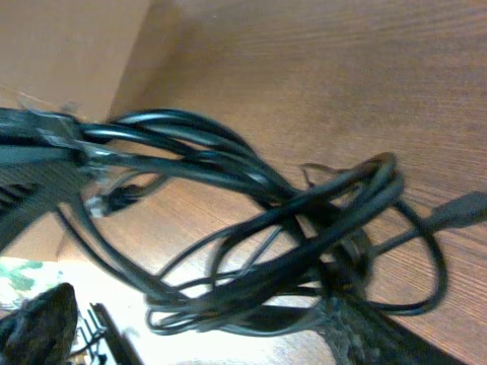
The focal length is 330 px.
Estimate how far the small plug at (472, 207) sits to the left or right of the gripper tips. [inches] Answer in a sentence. In the left-right direction, the small plug at (472, 207) is displaced from the claw by 7.3 in to the right.
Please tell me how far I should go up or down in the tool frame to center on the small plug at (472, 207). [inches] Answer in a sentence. The TCP, moving up or down in gripper coordinates to center on the small plug at (472, 207), needs to go 1.6 in down.
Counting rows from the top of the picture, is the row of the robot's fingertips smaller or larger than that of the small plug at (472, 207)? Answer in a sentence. The row number is larger for the robot's fingertips.
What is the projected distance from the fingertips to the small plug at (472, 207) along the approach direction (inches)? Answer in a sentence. The remaining forward travel before the fingers are even with the small plug at (472, 207) is 5.1 in.
